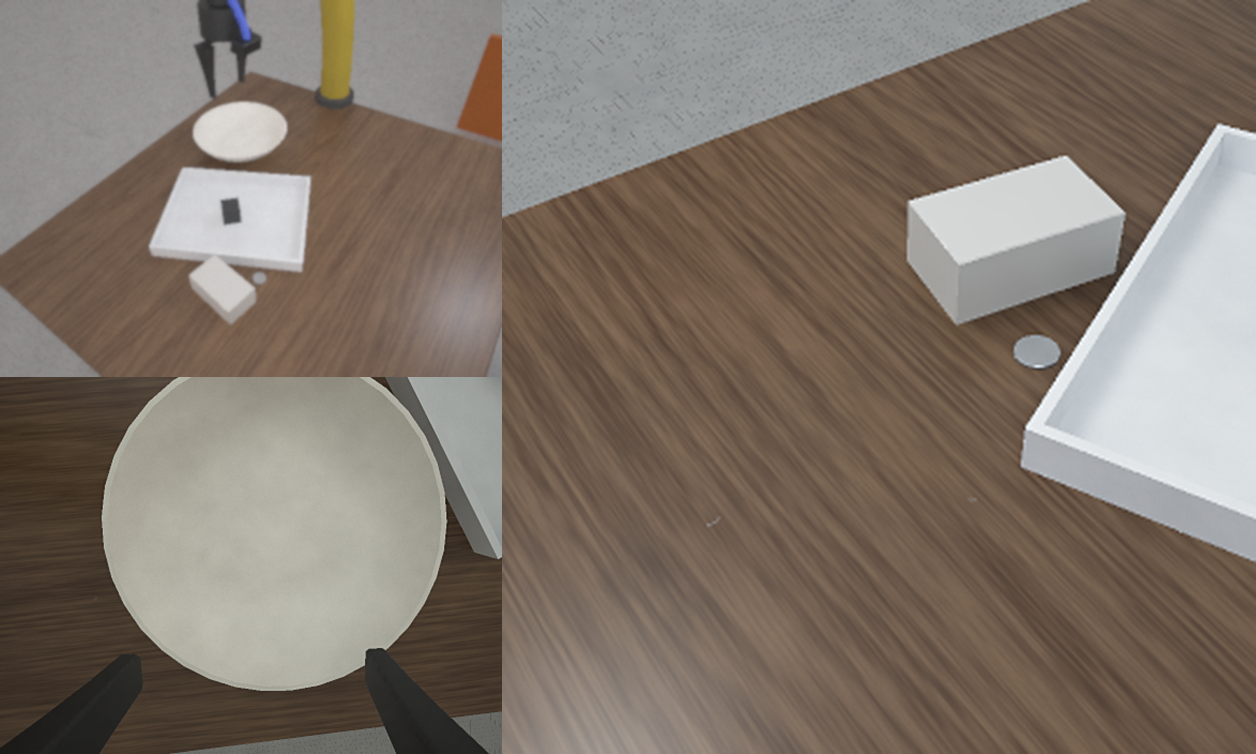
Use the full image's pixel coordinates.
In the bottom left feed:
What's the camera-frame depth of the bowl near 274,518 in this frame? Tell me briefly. Approximately 204 mm.
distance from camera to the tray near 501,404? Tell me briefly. About 179 mm from the camera.
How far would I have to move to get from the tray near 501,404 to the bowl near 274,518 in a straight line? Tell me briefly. They're about 169 mm apart.
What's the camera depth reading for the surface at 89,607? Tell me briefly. Maybe 229 mm.
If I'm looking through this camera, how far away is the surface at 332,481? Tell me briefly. I'd say 196 mm.
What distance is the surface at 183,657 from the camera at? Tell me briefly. The depth is 189 mm.
